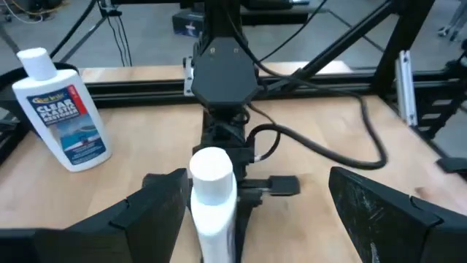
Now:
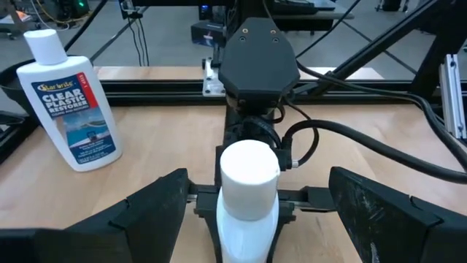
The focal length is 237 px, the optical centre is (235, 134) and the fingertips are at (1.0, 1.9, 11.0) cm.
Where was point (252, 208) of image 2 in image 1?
[213, 196]
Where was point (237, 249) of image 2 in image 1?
[204, 226]
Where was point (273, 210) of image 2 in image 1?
[231, 196]
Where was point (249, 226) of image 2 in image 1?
[212, 208]
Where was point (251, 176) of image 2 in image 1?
[211, 175]
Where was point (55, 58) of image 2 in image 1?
[46, 74]
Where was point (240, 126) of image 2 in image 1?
[214, 128]
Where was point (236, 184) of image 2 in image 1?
[201, 180]
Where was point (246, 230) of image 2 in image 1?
[211, 211]
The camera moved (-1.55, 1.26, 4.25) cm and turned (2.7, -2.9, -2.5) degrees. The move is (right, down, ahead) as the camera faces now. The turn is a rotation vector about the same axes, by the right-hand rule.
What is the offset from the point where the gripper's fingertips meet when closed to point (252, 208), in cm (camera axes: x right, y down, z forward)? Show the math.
In image 1: (213, 196)
Lens distortion: small
Corrected for the turn = (213, 196) rotated by (-2.7, 2.9, 2.5) degrees = (222, 207)
Shift in x = 222 - 252 = -30 px
Pixels from centre = 222 - 235 = -13 px
Depth = (focal length · move right - pixels from centre · move ahead) / shift = (237 · (-1.55) - (-13) · 4.25) / (-30) = (-367.35 - (-55.25)) / (-30) = -312.1 / (-30) = 10.4 cm
Right of the camera = (x - centre x) · depth / focal length = (252 - 235) · 10.4 / 237 = 0.7 cm
Down from the camera = (y - centre y) · depth / focal length = (208 - 134) · 10.4 / 237 = 3.2 cm
Offset = (right, down, depth) - fingertips = (0.7, 3.2, 10.4) - (1.0, 1.9, 11.0) = (-0.3, 1.3, -0.6) cm
Between the fingers? maybe
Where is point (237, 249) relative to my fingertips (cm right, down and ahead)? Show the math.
In image 1: (204, 226)
Lens distortion: small
Corrected for the turn = (204, 226) rotated by (-2.7, 2.9, 2.5) degrees = (211, 237)
Shift in x = 211 - 237 = -26 px
Pixels from centre = 211 - 235 = -24 px
Depth = (focal length · move right - pixels from centre · move ahead) / shift = (237 · (-1.55) - (-24) · 4.25) / (-26) = (-367.35 - (-102)) / (-26) = -265.35 / (-26) = 10.2 cm
Right of the camera = (x - centre x) · depth / focal length = (237 - 235) · 10.2 / 237 = 0.1 cm
Down from the camera = (y - centre y) · depth / focal length = (249 - 134) · 10.2 / 237 = 4.9 cm
Offset = (right, down, depth) - fingertips = (0.1, 4.9, 10.2) - (1.0, 1.9, 11.0) = (-0.9, 3.0, -0.8) cm
Between the fingers? no
